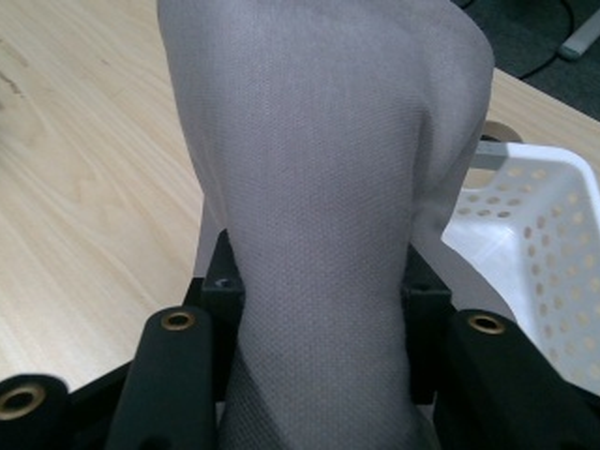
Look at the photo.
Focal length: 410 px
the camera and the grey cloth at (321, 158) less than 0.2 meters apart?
yes
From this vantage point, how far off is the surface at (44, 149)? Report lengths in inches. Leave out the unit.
13.1
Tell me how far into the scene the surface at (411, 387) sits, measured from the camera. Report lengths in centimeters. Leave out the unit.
8.0
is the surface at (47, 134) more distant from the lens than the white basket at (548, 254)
yes
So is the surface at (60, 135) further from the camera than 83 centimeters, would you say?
no
